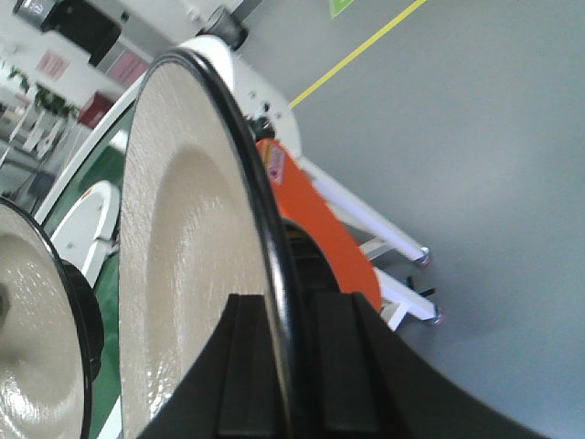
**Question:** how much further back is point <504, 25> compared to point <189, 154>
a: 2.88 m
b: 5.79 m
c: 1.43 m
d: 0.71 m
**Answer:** c

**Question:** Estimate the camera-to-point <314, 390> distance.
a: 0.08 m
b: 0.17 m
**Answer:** a

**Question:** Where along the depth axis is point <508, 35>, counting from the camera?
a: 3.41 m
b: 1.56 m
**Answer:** b

